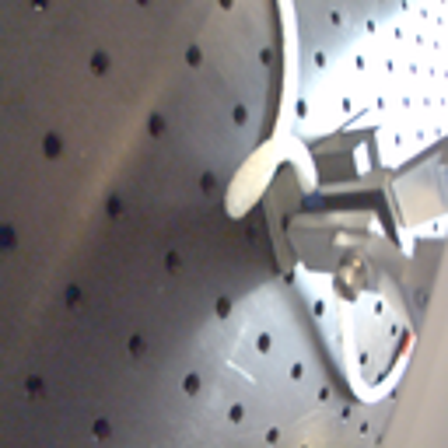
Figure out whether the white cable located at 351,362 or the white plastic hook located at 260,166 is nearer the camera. white plastic hook
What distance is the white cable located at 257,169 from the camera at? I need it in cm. 11.5
